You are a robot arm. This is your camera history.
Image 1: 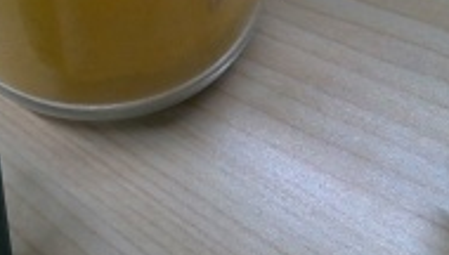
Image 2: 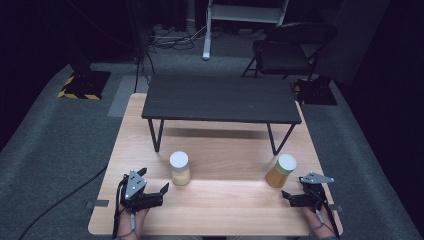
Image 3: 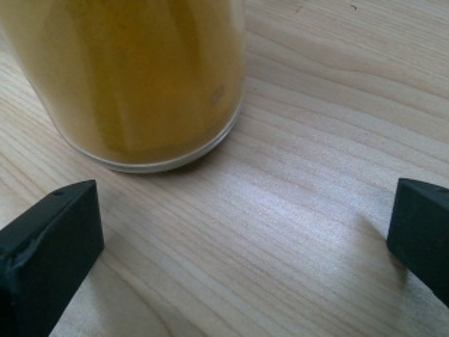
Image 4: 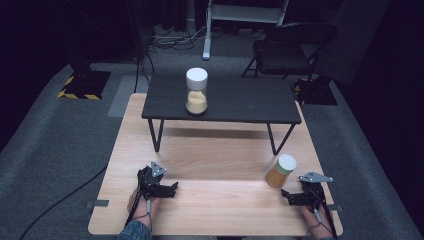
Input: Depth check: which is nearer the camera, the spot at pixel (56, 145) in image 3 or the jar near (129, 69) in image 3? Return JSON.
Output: {"result": "jar near (129, 69) in image 3"}
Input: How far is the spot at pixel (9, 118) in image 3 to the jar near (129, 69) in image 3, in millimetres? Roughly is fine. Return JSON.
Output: {"result_mm": 82}
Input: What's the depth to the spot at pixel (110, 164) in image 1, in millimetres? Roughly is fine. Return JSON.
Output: {"result_mm": 110}
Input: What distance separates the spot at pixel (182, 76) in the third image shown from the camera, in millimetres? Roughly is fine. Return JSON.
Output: {"result_mm": 78}
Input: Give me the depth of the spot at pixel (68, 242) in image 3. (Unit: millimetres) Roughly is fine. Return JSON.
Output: {"result_mm": 67}
